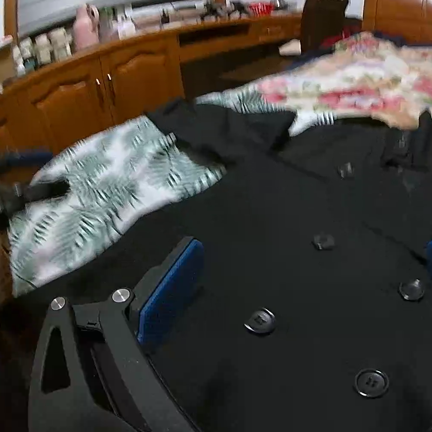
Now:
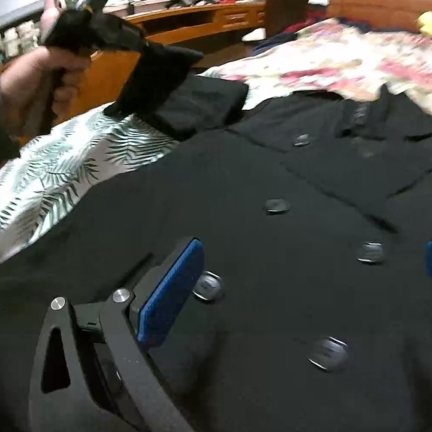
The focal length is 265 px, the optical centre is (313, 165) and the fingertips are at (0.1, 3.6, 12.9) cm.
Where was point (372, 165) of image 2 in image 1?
[414, 198]
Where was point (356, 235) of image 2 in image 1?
[399, 272]
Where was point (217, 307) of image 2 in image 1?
[263, 338]
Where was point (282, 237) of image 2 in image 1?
[329, 273]
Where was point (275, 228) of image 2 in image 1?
[323, 264]
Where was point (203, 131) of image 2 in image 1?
[250, 158]
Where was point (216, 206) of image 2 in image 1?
[265, 240]
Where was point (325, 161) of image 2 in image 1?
[370, 193]
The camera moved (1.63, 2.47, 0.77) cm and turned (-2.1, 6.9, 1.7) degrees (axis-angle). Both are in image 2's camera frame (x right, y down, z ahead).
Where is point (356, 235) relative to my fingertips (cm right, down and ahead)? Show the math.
Match in image 1: (399, 272)
Lens distortion: too large to triangulate
Depth by eye ≈ 20.2 cm
Right of the camera ≈ 3.4 cm
Down from the camera ≈ 5.6 cm
Offset = (right, down, depth) − fingertips = (3.4, 5.6, 20.2) − (0.1, 3.6, 12.9) = (3.3, 2.0, 7.3) cm
Between the fingers? no
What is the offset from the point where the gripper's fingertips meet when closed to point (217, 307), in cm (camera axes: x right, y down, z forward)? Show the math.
Match in image 1: (263, 338)
Lens distortion: too large to triangulate
Depth by eye ≈ 13.5 cm
Right of the camera ≈ -5.8 cm
Down from the camera ≈ 8.6 cm
Offset = (right, down, depth) − fingertips = (-5.8, 8.6, 13.5) − (0.1, 3.6, 12.9) = (-5.9, 5.0, 0.6) cm
Between the fingers? no
